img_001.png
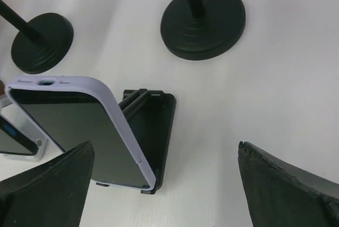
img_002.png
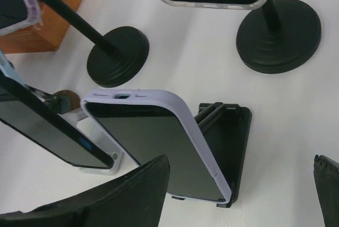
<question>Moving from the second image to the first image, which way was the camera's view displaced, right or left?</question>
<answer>right</answer>
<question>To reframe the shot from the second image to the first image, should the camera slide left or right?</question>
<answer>right</answer>
